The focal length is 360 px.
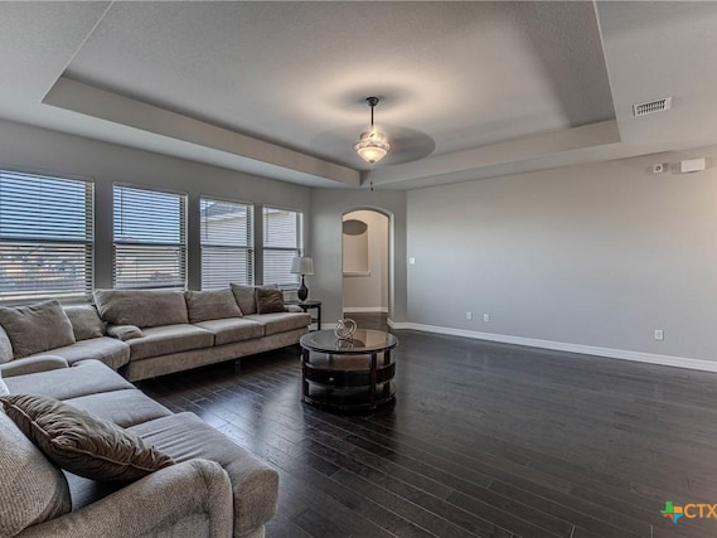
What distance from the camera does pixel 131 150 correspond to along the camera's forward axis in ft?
14.6

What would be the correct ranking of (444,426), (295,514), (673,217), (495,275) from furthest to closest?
(495,275)
(673,217)
(444,426)
(295,514)

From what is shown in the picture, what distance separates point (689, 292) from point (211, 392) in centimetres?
555

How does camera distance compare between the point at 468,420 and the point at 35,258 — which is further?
the point at 35,258

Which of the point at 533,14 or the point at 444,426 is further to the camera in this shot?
the point at 444,426

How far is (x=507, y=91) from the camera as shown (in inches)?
132

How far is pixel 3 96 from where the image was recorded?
3.09 m

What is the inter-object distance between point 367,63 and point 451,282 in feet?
13.7

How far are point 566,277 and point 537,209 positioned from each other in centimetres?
108

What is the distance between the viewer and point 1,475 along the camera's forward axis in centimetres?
90

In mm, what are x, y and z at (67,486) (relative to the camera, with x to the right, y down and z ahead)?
(-891, 668, 1130)

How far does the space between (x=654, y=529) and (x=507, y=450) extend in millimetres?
844

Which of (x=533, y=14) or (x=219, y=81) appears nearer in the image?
(x=533, y=14)

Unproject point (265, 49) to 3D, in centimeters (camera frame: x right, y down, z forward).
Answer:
(-70, -165, 275)

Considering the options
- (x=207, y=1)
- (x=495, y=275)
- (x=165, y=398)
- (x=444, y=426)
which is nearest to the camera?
(x=207, y=1)

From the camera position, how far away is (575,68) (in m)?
2.93

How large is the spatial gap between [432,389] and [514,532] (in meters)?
1.89

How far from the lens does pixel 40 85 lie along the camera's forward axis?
2.90 meters

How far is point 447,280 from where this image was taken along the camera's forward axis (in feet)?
20.7

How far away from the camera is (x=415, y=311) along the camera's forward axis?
6.77 meters

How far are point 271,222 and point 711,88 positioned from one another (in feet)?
17.9

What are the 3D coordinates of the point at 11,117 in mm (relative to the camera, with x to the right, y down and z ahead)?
(-3328, -1457, 3554)

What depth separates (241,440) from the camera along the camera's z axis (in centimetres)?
262
